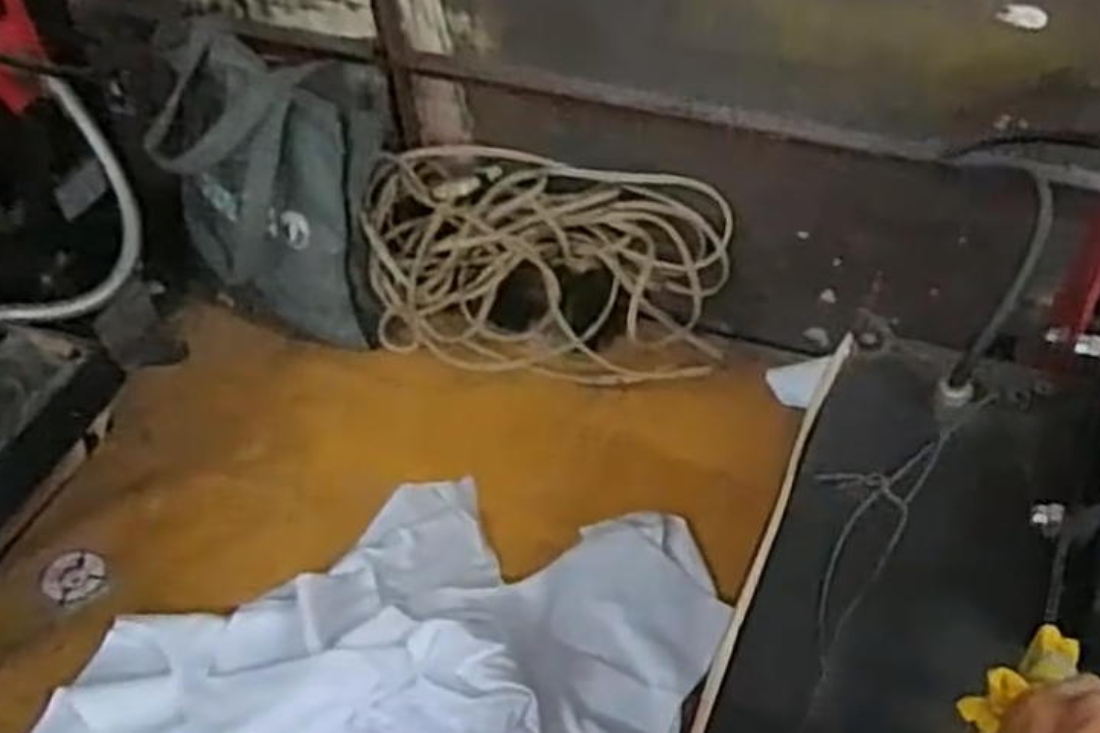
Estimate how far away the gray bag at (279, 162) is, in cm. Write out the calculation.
Opposite edges: (192, 21), (370, 345)
True span: about 36.5 cm
Apparent span = sqrt((370 - 192)^2 + (345 - 21)^2) = 370 px
Focal length: about 1060 px
Distance = focal length * true span / apparent span = 1060 * 36.5 / 370 = 104.6 cm
